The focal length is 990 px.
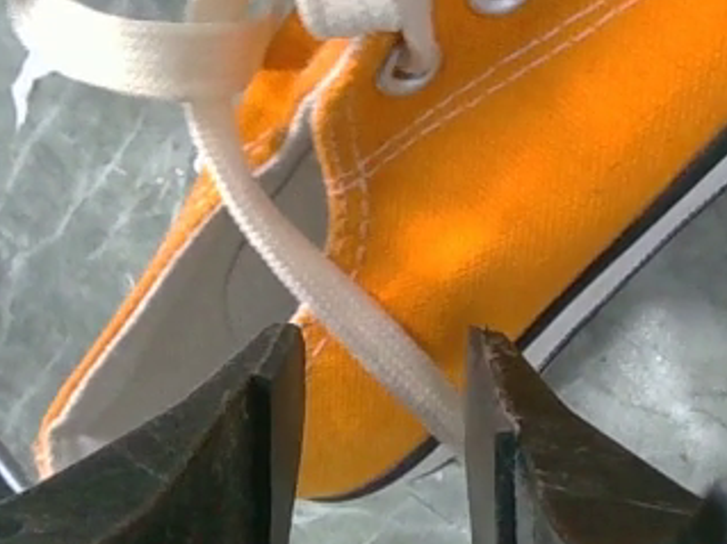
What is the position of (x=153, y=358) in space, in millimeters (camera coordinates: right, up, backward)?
(-36, -15, -173)

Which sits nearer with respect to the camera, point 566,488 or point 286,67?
point 566,488

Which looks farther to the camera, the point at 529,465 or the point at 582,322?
the point at 582,322

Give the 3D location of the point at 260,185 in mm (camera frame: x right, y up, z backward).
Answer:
(-14, 13, -143)

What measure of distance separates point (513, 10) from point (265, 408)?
61mm

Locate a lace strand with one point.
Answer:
(315, 287)

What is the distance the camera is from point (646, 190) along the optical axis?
139 millimetres

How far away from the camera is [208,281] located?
0.17 m

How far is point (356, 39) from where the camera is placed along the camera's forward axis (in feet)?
0.42

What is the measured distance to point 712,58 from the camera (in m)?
0.13

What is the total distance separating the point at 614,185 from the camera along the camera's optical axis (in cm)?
13.9

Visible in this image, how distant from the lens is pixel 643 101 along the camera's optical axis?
0.13 m

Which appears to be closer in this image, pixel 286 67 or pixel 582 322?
pixel 286 67

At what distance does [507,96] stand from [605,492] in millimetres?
70

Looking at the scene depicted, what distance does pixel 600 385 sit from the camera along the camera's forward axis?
0.605ft

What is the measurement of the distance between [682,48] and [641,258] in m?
0.04

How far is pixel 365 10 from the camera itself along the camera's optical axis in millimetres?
112
